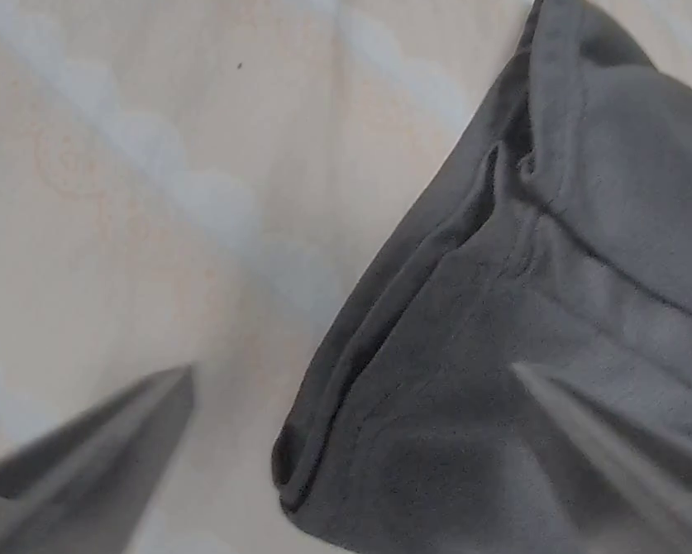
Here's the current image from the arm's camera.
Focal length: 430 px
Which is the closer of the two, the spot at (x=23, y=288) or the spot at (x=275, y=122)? spot at (x=23, y=288)
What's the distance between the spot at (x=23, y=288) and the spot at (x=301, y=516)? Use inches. 3.7
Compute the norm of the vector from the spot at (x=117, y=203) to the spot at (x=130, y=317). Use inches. 1.2
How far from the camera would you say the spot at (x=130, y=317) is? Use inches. 4.2
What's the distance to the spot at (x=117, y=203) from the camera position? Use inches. 4.3
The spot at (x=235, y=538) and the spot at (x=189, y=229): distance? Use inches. 3.3
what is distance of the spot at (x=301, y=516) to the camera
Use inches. 4.5
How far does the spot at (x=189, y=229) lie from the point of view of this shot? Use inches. 4.4
